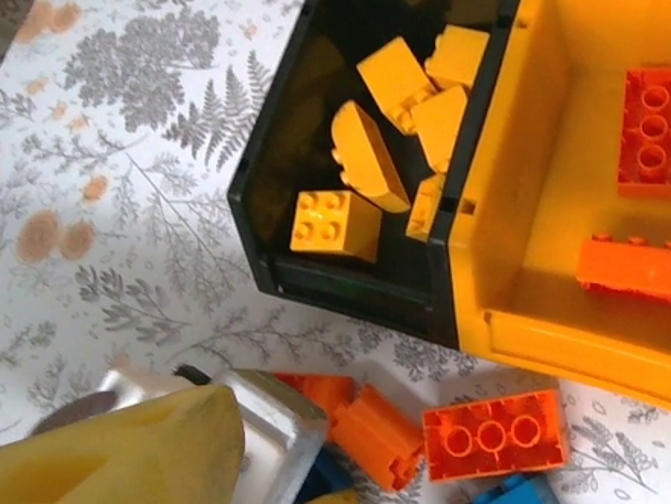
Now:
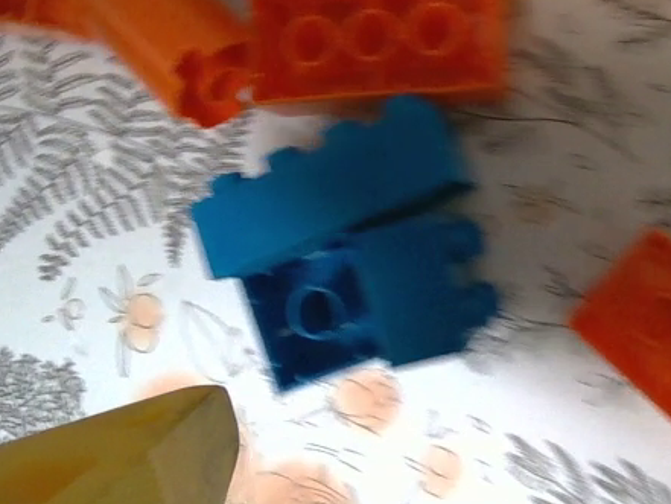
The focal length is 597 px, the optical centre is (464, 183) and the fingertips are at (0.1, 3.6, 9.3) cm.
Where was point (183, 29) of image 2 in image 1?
[392, 444]
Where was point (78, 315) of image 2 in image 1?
out of view
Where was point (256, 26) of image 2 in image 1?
[430, 434]
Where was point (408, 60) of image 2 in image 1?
[513, 450]
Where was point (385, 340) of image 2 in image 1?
out of view
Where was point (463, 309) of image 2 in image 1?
out of view
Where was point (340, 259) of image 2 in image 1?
out of view
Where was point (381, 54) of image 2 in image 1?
[497, 447]
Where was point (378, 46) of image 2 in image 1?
[495, 443]
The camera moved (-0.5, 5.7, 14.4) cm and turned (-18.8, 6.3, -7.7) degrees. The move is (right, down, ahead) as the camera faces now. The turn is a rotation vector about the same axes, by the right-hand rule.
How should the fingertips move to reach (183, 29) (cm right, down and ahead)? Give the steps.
Same point in image 1: (392, 444)
Lens distortion: small
Without the rotation = (392, 444) rotated by (18.8, -6.3, 7.7) degrees = (312, 221)
Shift in y = 221 - 29 = 192 px
Pixels from centre = 221 - 183 = 38 px
Depth = (focal length * move down - pixels from centre * move ahead) / shift = (597 * 5.7 - 38 * 14.4) / 192 = (3402.9 - 547.2) / 192 = 2855.7 / 192 = 14.9 cm
Right of the camera = (x - centre x) * depth / focal length = (183 - 464) * 14.9 / 597 = -7.0 cm
Down from the camera = (y - centre y) * depth / focal length = (29 - 183) * 14.9 / 597 = -3.8 cm
From the fingertips = (right, down, depth) - fingertips = (-7.0, -3.8, 14.9) - (0.1, 3.6, 9.3) = (-7.1, -7.4, 5.6) cm
Would closing now pinch that exact spot? no
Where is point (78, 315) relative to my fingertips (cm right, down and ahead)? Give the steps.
Same point in image 1: out of view, so can't triangulate
Depth ~ 18.0 cm
Right of the camera ~ -11.8 cm
Down from the camera ~ 4.0 cm
From the fingertips = (right, down, depth) - fingertips = (-11.8, 4.0, 18.0) - (0.1, 3.6, 9.3) = (-11.9, 0.4, 8.7) cm
Would closing now pinch that exact spot? no
